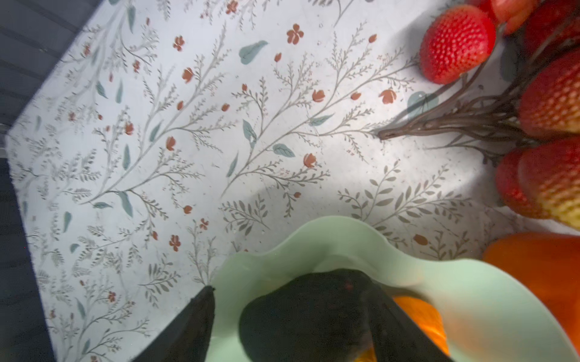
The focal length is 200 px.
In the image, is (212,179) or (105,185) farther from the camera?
(105,185)

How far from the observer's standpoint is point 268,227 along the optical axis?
191 millimetres

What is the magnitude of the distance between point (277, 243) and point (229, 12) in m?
0.226

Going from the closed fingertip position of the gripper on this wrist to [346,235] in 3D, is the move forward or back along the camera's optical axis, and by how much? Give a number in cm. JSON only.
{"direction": "forward", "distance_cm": 2.0}

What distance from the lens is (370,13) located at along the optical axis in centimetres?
16.6

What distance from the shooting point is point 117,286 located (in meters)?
0.257

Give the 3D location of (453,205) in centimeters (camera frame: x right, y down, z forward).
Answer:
(11.5, 1.6, 14.4)

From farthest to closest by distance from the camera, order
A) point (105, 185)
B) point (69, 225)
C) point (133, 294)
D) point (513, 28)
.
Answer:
point (69, 225)
point (105, 185)
point (133, 294)
point (513, 28)

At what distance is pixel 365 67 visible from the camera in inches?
6.54

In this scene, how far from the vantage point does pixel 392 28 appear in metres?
0.160

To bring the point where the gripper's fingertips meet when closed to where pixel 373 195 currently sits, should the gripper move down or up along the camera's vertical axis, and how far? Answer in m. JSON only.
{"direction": "up", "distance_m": 0.040}

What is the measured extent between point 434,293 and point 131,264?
309mm

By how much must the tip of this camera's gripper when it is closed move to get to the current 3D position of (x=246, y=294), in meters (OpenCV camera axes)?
(-0.029, 0.021, 0.044)

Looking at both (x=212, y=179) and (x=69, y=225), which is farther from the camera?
(x=69, y=225)

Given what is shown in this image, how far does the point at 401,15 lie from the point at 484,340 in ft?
0.672

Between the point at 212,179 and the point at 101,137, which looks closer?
the point at 212,179

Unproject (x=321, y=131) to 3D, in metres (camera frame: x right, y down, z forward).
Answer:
(0.027, -0.041, 0.177)

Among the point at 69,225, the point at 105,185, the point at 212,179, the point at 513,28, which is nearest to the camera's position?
the point at 513,28

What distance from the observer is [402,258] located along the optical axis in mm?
97

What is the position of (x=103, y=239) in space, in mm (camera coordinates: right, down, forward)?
(-246, 73, 268)

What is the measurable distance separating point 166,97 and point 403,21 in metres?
0.247

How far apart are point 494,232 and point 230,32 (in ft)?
0.906

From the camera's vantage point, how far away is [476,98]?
0.140m

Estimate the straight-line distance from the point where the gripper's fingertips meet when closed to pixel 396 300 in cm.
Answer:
6.3

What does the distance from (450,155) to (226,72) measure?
0.694ft

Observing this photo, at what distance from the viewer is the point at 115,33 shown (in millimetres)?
271

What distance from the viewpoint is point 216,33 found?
0.217m
